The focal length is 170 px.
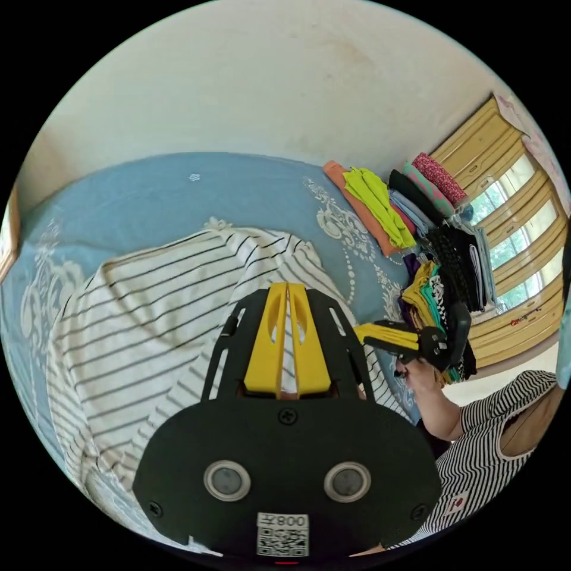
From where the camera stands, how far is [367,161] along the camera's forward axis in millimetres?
730

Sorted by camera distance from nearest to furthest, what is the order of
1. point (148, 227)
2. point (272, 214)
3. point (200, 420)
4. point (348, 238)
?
point (200, 420) → point (148, 227) → point (272, 214) → point (348, 238)

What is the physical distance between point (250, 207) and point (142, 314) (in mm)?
302

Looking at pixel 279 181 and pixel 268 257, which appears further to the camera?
pixel 279 181

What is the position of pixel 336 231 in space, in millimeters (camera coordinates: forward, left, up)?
(467, -143, 178)

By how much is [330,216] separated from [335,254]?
0.15m

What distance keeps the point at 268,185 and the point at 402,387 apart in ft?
2.21

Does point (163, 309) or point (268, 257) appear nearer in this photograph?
point (163, 309)

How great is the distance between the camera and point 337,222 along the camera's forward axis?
0.49m

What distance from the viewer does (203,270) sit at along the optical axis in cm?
24.9

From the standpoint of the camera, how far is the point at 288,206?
41.0cm

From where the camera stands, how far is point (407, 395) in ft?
1.16

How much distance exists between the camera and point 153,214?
23.8 cm

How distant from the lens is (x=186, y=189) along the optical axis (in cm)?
28.8

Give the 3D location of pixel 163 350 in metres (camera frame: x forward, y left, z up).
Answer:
(0.184, 0.171, -0.080)

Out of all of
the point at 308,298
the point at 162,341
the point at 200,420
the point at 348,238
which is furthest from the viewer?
the point at 348,238

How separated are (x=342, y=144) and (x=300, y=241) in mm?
641

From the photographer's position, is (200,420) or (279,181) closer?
(200,420)

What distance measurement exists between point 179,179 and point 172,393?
426 millimetres

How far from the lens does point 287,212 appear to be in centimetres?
39.9

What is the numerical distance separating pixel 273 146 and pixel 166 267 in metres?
0.56

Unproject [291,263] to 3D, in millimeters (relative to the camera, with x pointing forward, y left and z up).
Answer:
(329, -7, 57)

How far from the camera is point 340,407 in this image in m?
0.05
